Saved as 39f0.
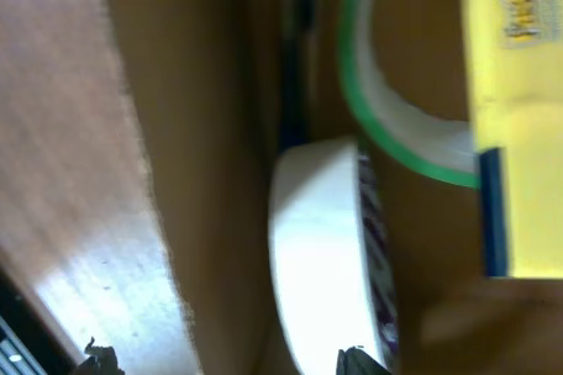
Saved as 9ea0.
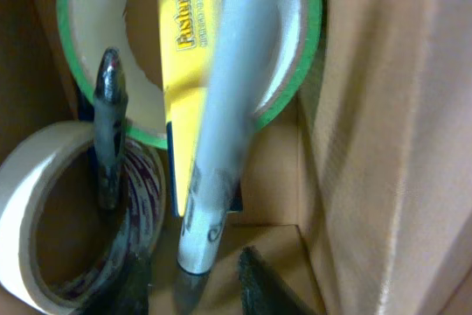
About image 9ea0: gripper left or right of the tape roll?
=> Right.
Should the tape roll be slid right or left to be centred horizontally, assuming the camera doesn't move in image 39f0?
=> Left.
